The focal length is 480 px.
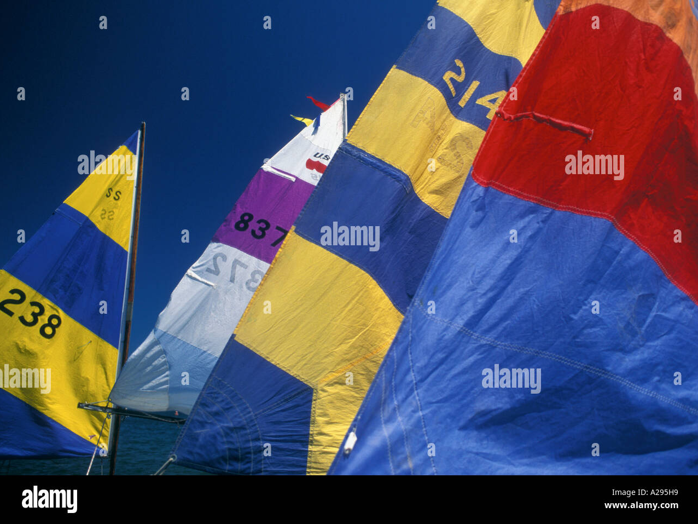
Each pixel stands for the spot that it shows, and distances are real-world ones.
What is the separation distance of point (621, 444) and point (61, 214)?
8.36 metres

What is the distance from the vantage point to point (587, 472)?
1.83 m

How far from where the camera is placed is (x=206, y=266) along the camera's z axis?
7877 millimetres

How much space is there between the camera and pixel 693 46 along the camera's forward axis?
8.28ft

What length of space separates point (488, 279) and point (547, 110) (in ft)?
3.05

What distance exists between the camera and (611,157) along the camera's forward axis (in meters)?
2.31

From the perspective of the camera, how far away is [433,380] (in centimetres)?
201

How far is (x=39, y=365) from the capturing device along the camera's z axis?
725 centimetres

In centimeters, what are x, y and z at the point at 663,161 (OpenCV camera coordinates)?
(152, -49, 232)

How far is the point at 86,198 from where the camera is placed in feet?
25.9

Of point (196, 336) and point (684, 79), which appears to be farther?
point (196, 336)

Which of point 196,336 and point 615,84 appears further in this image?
point 196,336

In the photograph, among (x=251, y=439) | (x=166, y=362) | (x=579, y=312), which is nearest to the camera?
(x=579, y=312)

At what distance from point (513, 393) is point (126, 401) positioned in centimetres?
605

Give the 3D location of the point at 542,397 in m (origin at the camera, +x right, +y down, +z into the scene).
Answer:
(0.79, 0.55, 1.97)

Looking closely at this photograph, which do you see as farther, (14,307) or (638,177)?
(14,307)

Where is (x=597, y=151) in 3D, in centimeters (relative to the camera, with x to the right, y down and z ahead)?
(120, -53, 232)

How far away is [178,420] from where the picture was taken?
682cm

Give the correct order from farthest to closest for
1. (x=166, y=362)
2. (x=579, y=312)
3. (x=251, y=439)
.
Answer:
(x=166, y=362), (x=251, y=439), (x=579, y=312)

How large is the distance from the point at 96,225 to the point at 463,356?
24.3 feet

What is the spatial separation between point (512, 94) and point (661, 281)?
3.67 feet

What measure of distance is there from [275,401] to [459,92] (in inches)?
135

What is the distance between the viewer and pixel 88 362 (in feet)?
24.4
